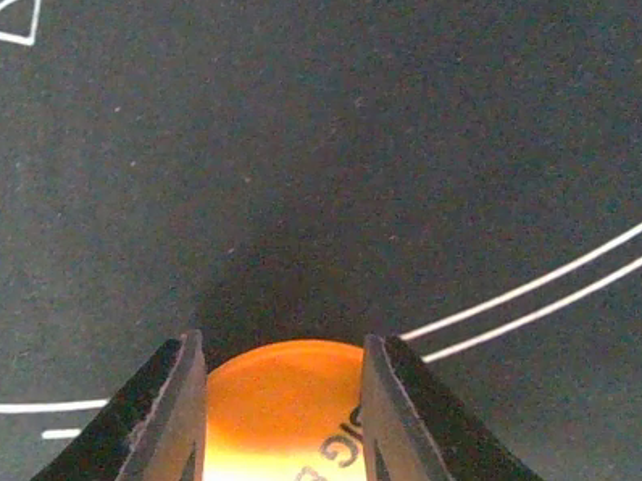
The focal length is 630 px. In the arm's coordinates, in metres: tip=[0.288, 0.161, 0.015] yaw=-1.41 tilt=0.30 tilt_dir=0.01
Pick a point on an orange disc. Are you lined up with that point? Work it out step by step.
Orange disc: at (284, 470)
Where the gripper would land: (283, 363)
Offset right in the picture ≈ 0.000 m
Offset up in the picture ≈ -0.018 m
Picture right, in the arm's axes = (cos(yaw), sin(yaw)) = (cos(-1.41), sin(-1.41)) = (0.160, -0.987)
Picture up, in the arm's axes = (-sin(yaw), cos(yaw)) = (0.987, 0.160)
Move = offset right × picture right + offset up × picture up = 0.000 × (0.160, -0.987) + (-0.018) × (0.987, 0.160) = (-0.018, -0.003) m
Goal = tip + move = (0.288, 0.161) + (-0.018, -0.003) = (0.270, 0.158) m
Length of the move = √((-0.018)² + (-0.003)²) = 0.018 m
Lined up (within 0.02 m)? 0.018 < 0.02, so yes
